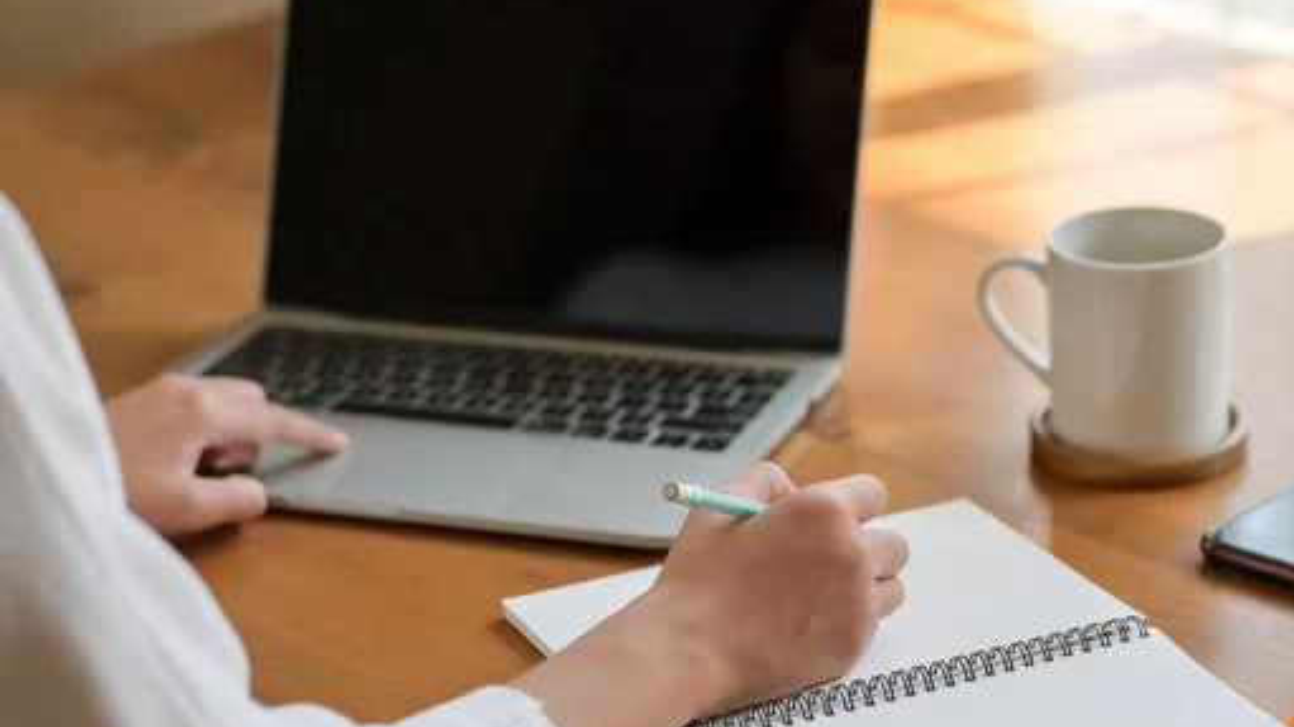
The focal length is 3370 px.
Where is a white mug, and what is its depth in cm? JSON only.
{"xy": [1130, 330], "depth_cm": 138.4}
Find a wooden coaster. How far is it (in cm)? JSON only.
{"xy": [1130, 464], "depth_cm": 140.3}
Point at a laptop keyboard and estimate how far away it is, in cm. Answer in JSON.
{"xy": [507, 386], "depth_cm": 152.0}
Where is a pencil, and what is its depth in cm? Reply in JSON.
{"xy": [710, 500], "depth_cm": 127.3}
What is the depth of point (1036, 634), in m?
1.28
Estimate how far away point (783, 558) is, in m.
1.27
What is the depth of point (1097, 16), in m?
1.98
